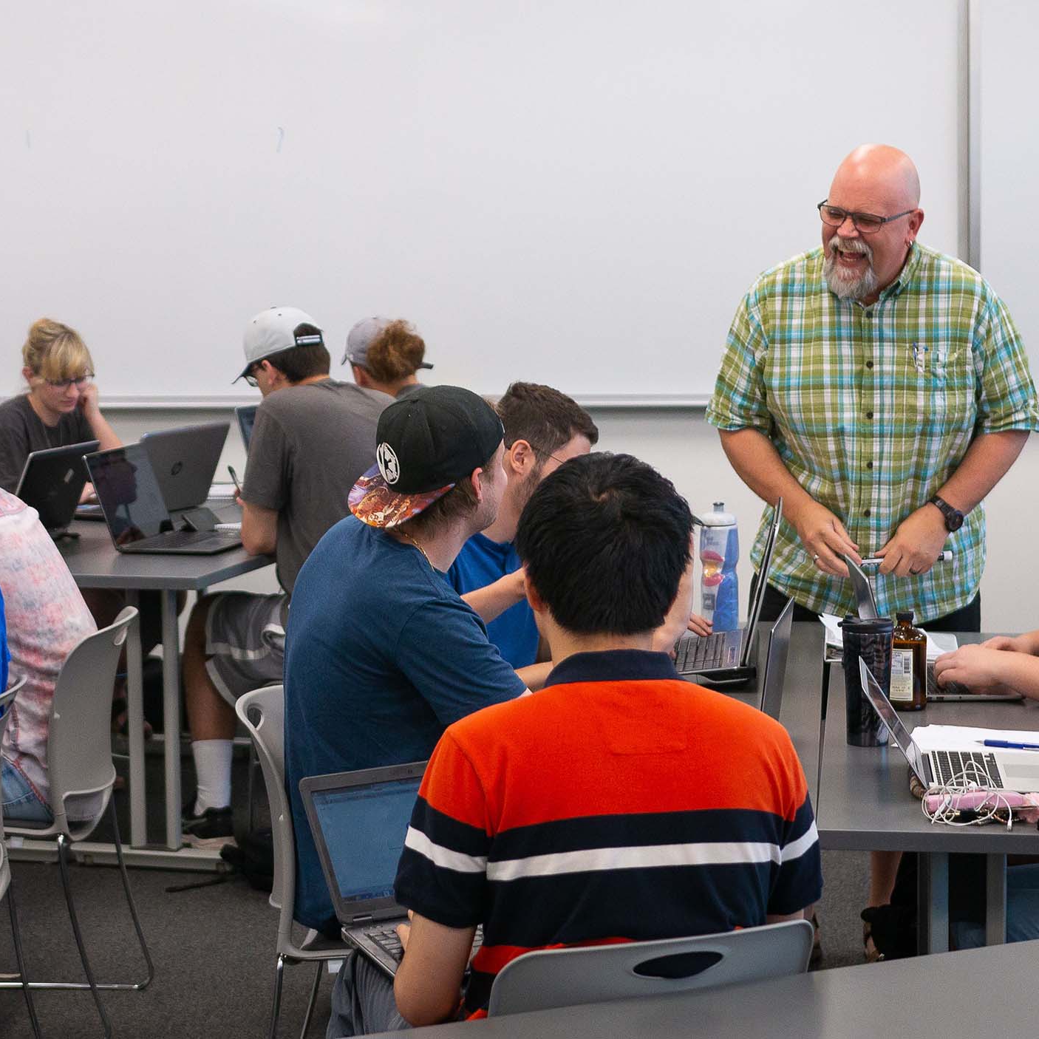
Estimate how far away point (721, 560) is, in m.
3.051
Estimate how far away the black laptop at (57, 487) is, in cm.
428.1
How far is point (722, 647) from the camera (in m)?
2.738
